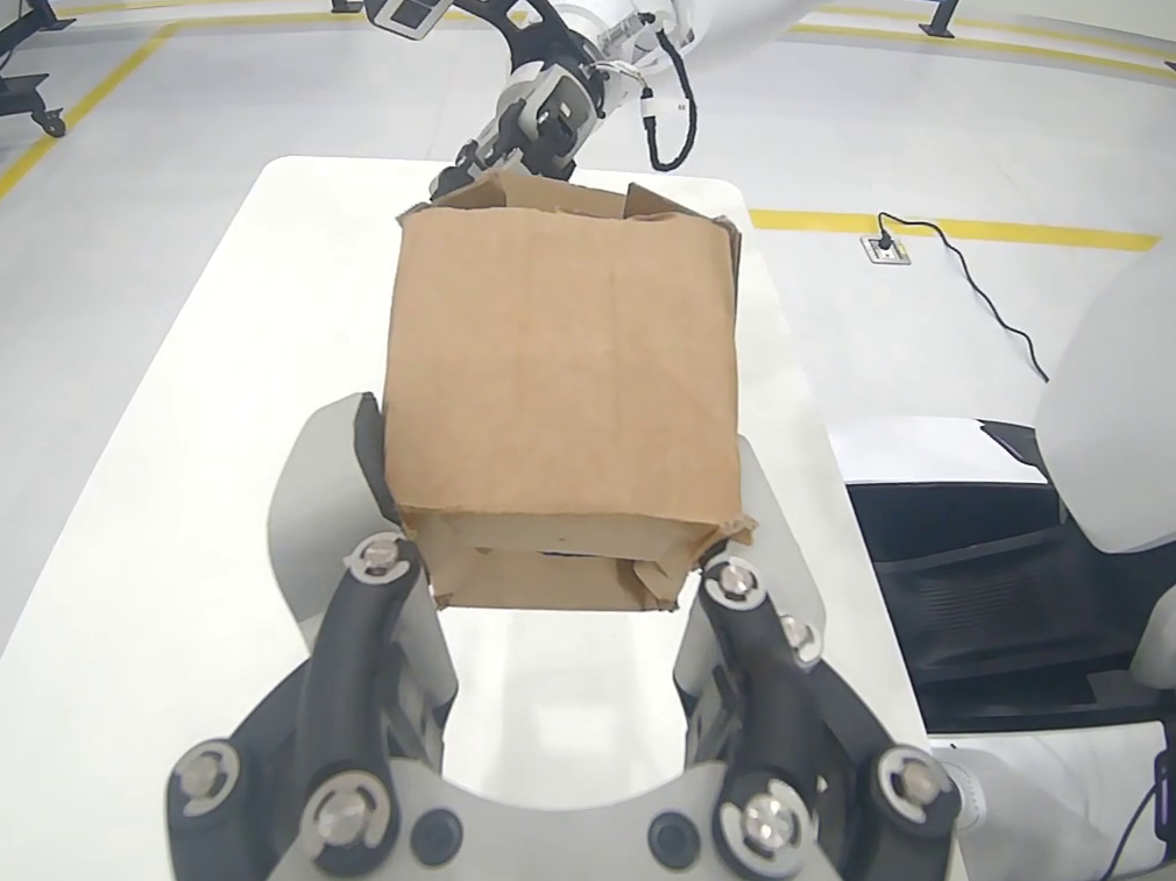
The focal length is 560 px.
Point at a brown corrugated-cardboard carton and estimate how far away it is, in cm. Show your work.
Pixel: (564, 357)
Edges: (384, 391), (736, 391)
Apparent size = 736 - 384 = 352 px
Physical size ≈ 7.1 cm
Distance from the camera = focal length · physical size / apparent size = 560 · 7.1 / 352 = 11.3 cm
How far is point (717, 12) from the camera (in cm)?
35.2
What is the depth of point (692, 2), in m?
0.348
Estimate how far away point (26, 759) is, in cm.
30.0
